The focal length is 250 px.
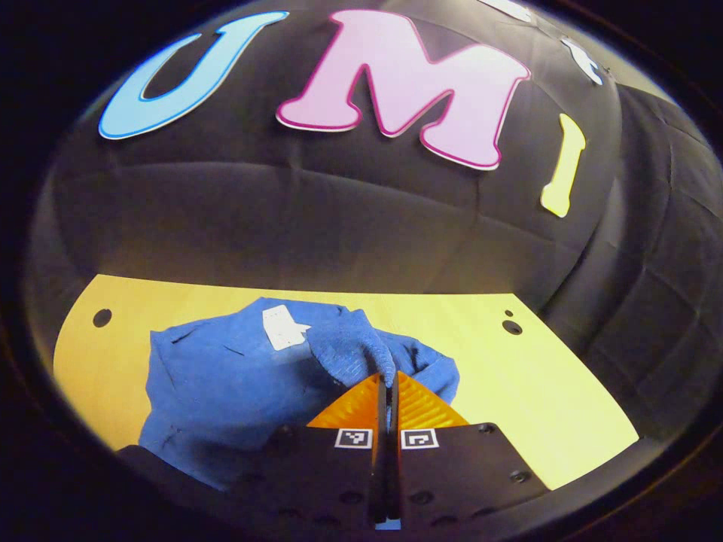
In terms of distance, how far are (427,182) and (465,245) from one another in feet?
0.579

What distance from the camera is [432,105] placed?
280mm

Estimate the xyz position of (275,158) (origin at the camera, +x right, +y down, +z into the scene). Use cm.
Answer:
(-13.3, -19.0, 30.9)

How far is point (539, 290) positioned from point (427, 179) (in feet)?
1.911

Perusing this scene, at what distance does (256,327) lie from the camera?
35.8 centimetres

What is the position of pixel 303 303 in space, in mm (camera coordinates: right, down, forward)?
(-104, 66, 418)

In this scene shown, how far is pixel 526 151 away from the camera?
338 mm

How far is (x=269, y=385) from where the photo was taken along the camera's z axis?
265 mm

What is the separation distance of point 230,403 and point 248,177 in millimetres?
357

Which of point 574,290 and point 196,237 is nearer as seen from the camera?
point 196,237

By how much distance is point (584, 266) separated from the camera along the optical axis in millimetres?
577

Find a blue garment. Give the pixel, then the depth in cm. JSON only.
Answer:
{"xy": [221, 383], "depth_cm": 24.5}

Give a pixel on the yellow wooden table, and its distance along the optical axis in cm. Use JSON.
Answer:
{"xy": [553, 392], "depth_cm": 26.9}

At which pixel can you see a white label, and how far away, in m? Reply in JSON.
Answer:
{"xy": [279, 331], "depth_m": 0.355}

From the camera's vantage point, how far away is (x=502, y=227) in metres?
0.442

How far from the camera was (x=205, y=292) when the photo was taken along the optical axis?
415 mm

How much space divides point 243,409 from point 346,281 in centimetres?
32.8

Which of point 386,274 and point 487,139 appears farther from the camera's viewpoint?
point 386,274

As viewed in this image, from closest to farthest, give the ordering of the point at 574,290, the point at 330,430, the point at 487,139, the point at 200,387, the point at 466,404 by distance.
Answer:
the point at 330,430
the point at 200,387
the point at 466,404
the point at 487,139
the point at 574,290

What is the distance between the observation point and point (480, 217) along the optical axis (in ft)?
1.381
